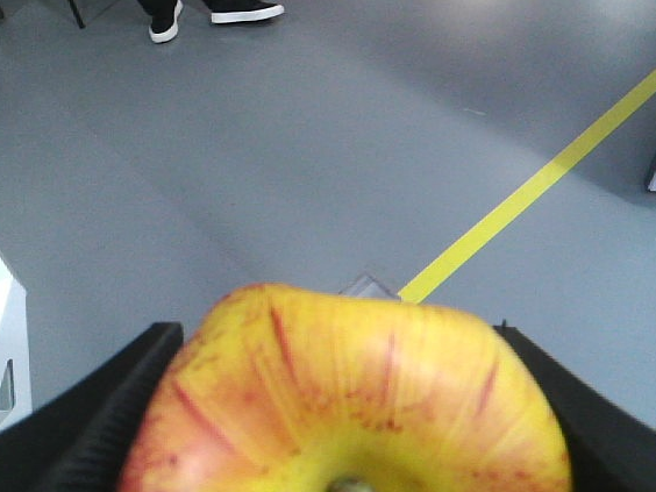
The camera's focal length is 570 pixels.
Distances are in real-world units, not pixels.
- Distance (the point at x=169, y=276, the point at x=390, y=391): 1.4 m.
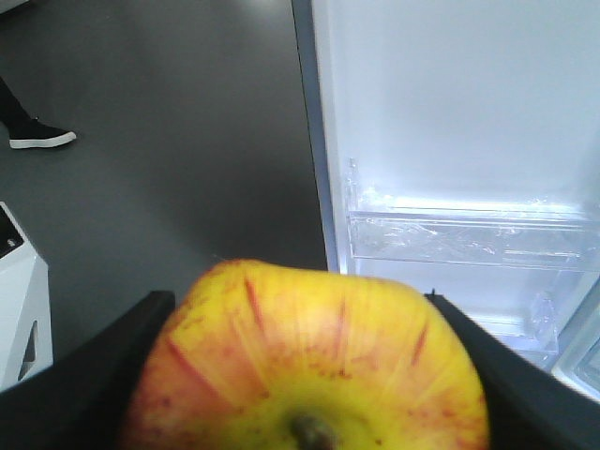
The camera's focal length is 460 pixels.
- Distance (the point at x=90, y=189, the point at x=295, y=317): 1.8 m.
